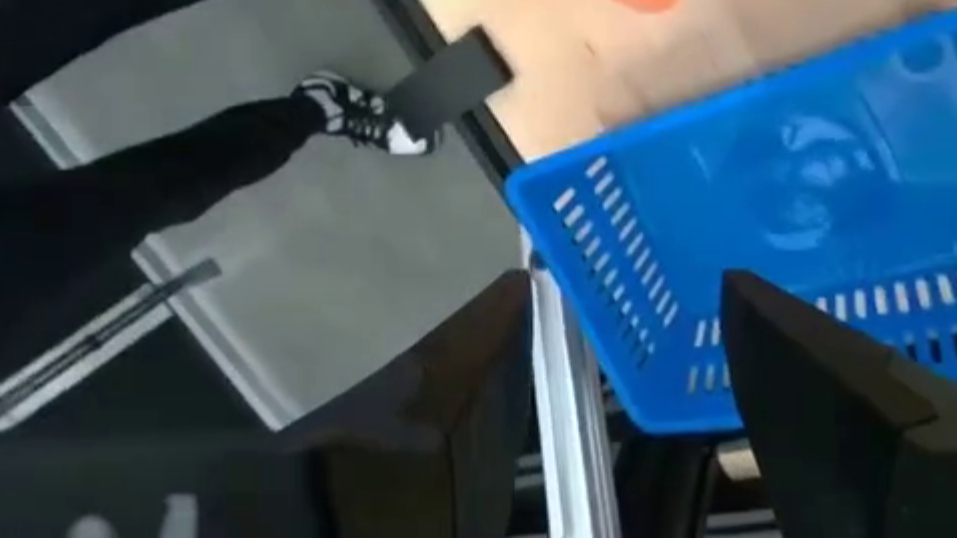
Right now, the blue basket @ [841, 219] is 6.1 inches from the gripper tips.
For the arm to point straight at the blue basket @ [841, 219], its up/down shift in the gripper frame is 1.6 inches down.
